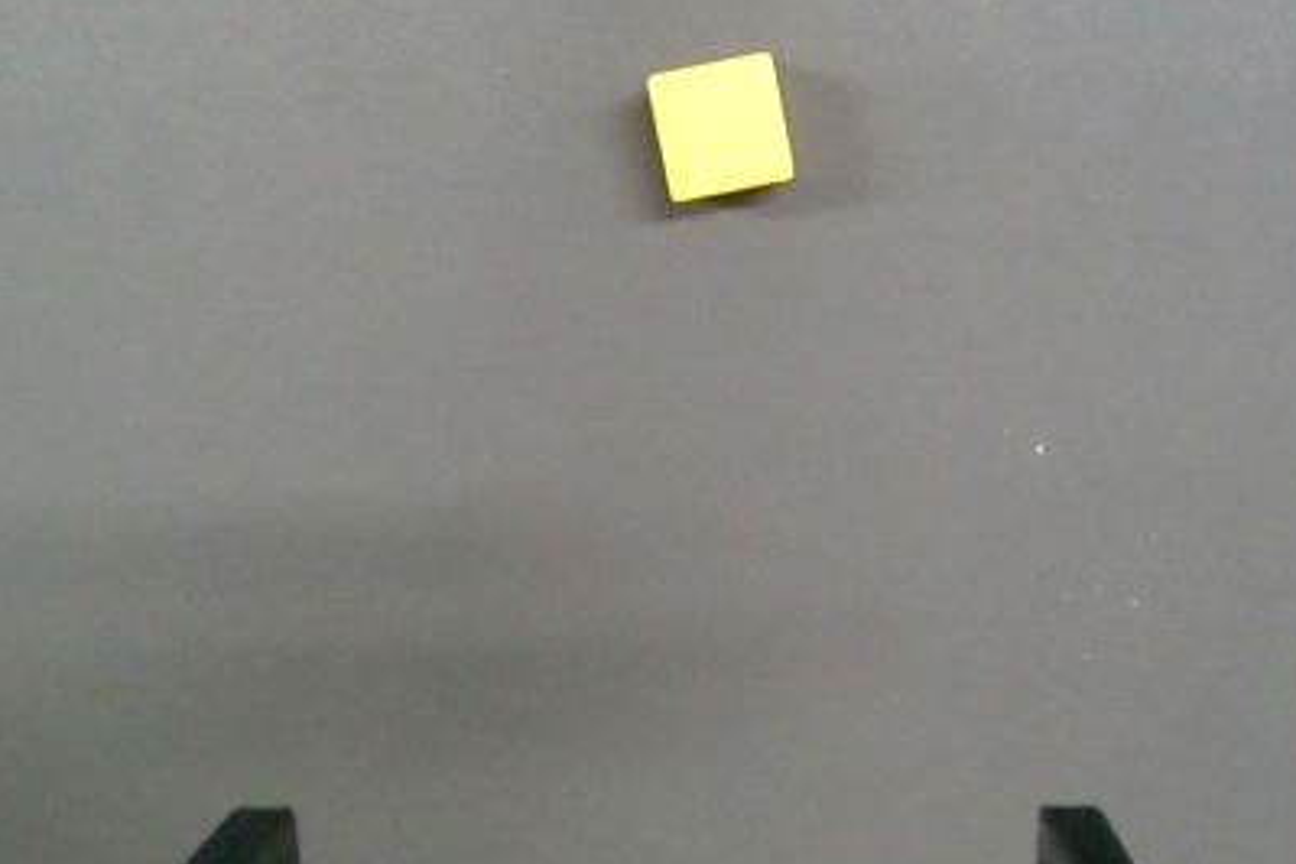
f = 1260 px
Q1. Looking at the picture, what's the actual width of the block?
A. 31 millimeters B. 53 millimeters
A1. B

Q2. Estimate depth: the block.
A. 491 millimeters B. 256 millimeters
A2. A

